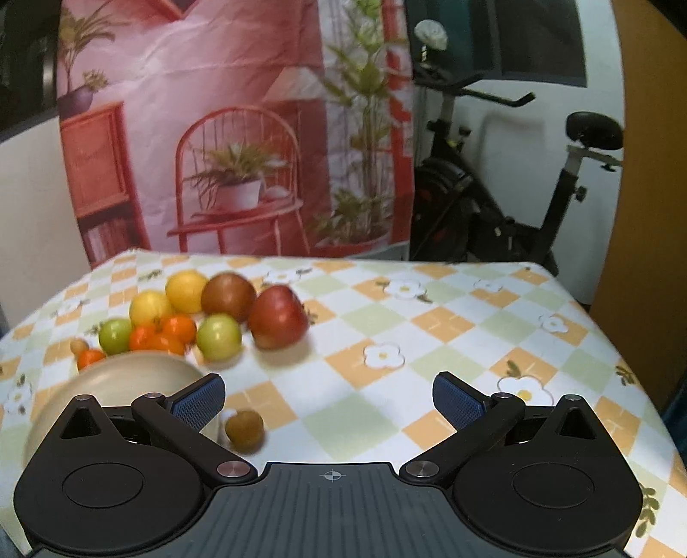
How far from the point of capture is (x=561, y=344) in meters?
0.285

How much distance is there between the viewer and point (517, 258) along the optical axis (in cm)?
100.4

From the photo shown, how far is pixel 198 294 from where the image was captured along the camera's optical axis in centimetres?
37.2

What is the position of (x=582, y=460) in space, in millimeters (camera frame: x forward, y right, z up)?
(47, 56, -35)

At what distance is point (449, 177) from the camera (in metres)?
1.173

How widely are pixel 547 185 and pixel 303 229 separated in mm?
1013

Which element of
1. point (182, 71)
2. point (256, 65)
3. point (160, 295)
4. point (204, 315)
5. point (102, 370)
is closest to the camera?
point (102, 370)

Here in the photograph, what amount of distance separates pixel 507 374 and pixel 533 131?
1.262 meters

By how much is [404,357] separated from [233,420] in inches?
6.69

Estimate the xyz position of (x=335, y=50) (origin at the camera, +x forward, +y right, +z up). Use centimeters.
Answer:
(86.1, 2.3, 86.4)

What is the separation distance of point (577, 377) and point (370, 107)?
1.118 metres

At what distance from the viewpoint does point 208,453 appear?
61 millimetres

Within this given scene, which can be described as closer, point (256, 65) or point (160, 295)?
point (160, 295)

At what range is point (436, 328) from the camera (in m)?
0.338

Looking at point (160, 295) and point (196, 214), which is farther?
point (196, 214)

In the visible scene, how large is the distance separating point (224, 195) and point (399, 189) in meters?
0.694

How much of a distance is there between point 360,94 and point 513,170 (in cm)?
73.5

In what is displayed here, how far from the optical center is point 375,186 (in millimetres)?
1182

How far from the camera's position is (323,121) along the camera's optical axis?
38.38 inches

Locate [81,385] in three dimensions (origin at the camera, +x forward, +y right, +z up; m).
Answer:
(0.244, -0.250, -0.086)

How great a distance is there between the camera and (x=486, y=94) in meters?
1.038

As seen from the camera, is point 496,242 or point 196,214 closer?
point 196,214

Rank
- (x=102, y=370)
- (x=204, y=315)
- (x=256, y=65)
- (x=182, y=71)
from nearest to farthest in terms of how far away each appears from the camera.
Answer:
(x=102, y=370) → (x=204, y=315) → (x=182, y=71) → (x=256, y=65)
